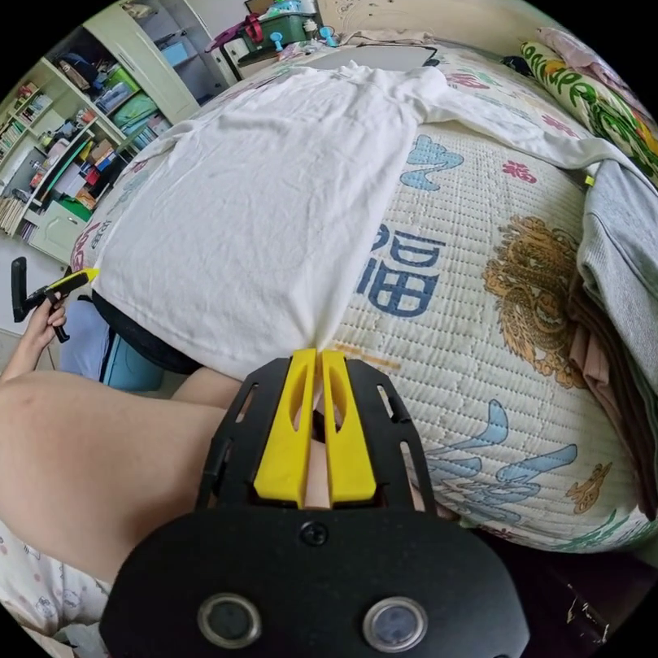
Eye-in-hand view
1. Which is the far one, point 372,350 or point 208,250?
point 208,250
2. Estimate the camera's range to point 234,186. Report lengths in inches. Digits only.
11.8
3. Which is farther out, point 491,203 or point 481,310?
point 491,203
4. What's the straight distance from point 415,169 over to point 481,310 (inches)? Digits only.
8.9
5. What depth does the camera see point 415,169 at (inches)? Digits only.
11.0
